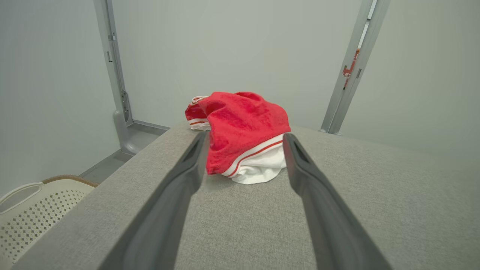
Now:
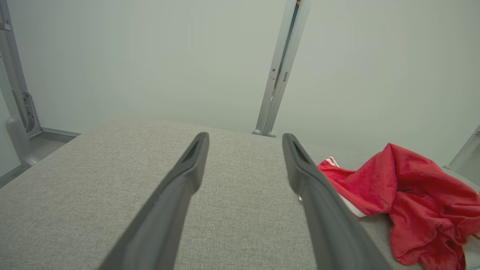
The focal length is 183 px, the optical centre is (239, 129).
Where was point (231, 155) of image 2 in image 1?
[309, 150]
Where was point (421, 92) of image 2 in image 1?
out of view
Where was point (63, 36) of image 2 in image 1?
[154, 44]
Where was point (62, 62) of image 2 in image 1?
[152, 66]
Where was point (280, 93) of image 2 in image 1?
[351, 91]
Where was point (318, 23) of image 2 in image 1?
[401, 13]
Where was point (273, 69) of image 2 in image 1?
[345, 66]
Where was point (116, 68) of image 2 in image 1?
[194, 69]
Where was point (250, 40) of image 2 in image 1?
[321, 37]
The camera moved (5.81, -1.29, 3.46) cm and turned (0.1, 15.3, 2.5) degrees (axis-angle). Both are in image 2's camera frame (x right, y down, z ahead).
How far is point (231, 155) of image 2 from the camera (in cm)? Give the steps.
Same point in image 1: (309, 150)
Lens distortion: small
Corrected for the turn = (309, 150) rotated by (-0.1, -15.3, -2.5) degrees = (258, 147)
Parallax in x = 258 - 231 = 27 px
Pixels from centre = 258 - 239 = 19 px
Depth = (focal length * move right - pixels from centre * move ahead) / parallax = (183 * 5.81 - 19 * 3.46) / 27 = (1063.23 - 65.74) / 27 = 997.49 / 27 = 36.9 cm
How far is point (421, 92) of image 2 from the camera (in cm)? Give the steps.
Same point in image 1: out of view, so can't triangulate
Depth by eye ≈ 72.9 cm
